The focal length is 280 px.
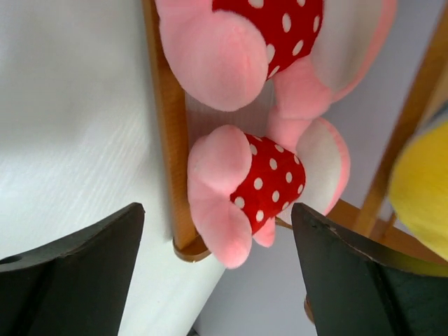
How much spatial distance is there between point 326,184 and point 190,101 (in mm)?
140

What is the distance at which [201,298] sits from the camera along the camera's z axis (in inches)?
16.05

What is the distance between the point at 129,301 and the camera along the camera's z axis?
0.289 meters

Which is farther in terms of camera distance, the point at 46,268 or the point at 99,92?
the point at 99,92

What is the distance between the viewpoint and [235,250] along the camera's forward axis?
0.191 meters

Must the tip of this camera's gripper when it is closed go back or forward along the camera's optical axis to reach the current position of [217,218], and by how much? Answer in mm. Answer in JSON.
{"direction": "forward", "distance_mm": 48}

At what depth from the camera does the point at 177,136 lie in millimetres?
209

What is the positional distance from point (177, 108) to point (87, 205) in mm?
98

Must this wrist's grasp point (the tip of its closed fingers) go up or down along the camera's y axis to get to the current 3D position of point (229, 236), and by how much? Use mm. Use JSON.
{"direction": "down", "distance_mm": 27}

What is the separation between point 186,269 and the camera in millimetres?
341

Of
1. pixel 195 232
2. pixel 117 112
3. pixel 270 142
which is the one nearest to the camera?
pixel 117 112

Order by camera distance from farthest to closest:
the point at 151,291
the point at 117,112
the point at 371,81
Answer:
1. the point at 371,81
2. the point at 151,291
3. the point at 117,112

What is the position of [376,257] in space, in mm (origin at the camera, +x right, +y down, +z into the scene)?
(43, 25, 77)

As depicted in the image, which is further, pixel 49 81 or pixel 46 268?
pixel 49 81

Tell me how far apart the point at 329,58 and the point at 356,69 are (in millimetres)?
22

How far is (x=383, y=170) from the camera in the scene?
0.138m

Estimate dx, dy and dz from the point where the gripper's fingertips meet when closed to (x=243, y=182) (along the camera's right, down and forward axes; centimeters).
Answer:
(1.8, -1.1, 4.9)

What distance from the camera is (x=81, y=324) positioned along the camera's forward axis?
0.082 m

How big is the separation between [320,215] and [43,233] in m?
0.182

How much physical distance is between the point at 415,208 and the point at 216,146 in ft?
0.382

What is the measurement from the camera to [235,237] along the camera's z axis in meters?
0.194

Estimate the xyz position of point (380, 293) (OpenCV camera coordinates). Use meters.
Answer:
(0.039, 0.031, 0.068)

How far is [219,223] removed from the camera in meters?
0.196

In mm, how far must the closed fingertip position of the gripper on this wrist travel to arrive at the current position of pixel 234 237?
54

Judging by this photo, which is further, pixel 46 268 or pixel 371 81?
pixel 371 81

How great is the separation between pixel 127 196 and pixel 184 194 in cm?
4.7

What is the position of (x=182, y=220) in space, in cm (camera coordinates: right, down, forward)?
(-3.9, 4.7, 25.8)
